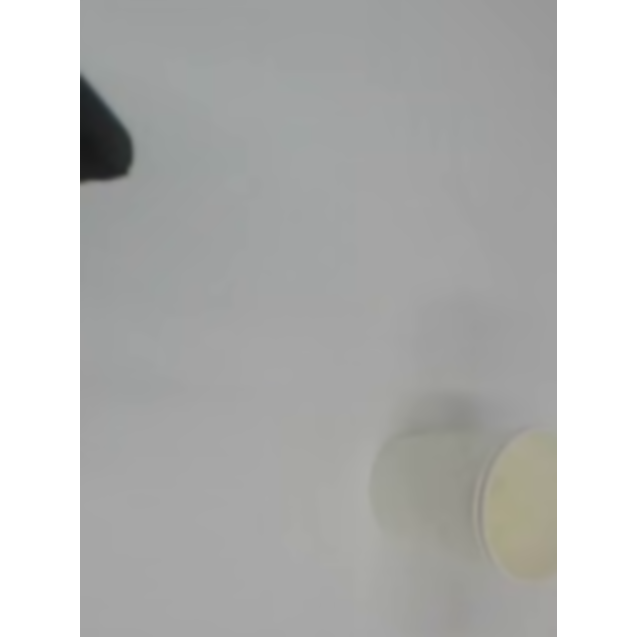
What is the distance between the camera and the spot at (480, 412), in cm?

51.6

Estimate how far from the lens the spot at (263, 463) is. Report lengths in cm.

42.5

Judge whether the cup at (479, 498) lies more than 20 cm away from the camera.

yes

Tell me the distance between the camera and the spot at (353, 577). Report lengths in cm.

45.7

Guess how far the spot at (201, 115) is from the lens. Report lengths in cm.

41.1

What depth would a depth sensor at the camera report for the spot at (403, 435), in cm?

47.9

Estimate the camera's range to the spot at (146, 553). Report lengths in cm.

38.6

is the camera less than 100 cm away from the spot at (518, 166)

yes

